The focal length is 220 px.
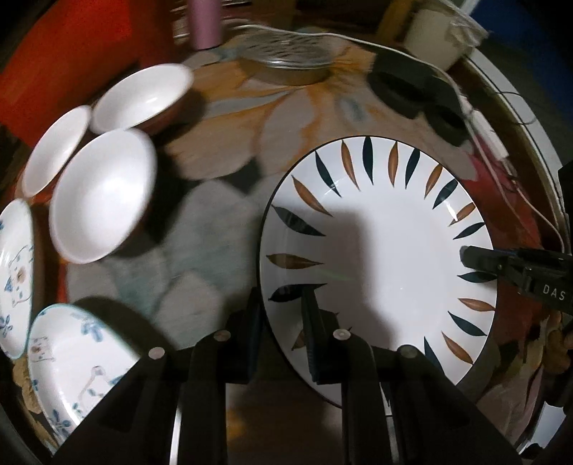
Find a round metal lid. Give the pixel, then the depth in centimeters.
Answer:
[286, 60], 20.2 centimeters

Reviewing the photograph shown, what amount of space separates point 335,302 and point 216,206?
11.8 centimetres

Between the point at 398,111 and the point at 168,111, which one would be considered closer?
the point at 168,111

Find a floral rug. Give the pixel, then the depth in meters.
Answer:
(229, 150), 0.193 meters

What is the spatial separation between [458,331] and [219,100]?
335 millimetres

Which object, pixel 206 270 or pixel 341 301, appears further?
pixel 206 270

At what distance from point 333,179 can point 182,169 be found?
13.4 cm

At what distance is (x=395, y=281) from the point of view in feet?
0.484

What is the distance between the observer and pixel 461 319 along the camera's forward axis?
13.2cm

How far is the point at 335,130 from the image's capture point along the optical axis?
222 mm

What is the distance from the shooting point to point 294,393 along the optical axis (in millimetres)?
141

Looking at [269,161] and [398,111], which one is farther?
[398,111]

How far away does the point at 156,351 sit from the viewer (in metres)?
0.064

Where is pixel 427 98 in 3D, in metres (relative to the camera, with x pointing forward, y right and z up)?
(0.250, 0.232, 0.227)

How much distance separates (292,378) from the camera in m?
0.145

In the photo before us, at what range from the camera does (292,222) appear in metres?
0.134

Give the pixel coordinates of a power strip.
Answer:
(483, 129)

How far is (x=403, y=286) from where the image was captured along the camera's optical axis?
5.80 inches

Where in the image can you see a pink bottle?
(203, 21)

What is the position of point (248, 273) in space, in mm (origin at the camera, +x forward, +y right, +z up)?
(164, -27, -26)

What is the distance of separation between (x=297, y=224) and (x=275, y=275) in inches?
1.43
